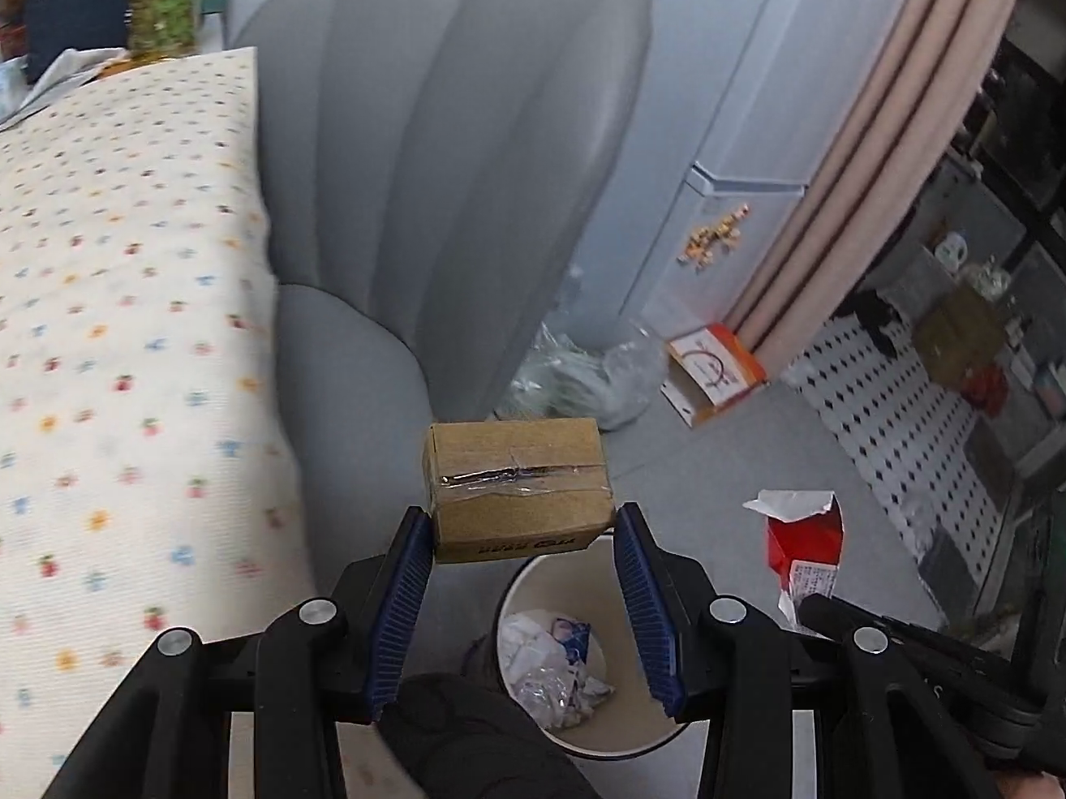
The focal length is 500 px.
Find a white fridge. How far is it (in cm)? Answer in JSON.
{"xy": [764, 36], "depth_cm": 57.3}
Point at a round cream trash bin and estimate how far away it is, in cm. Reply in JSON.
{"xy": [576, 664], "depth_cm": 61.6}
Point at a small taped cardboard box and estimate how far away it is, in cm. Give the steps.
Location: (517, 487)
Edge pixels: (427, 495), (608, 477)
Size in the image = √((608 − 427)² + (495 − 477)²) = 182 px
Physical size ≈ 4.6 cm
Depth = focal length × physical size / size in the image = 500 × 4.6 / 182 = 12.6 cm
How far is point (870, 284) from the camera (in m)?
1.962
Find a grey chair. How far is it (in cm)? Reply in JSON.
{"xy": [438, 141], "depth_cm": 43.5}
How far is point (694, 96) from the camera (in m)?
0.734
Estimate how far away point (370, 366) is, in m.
0.543
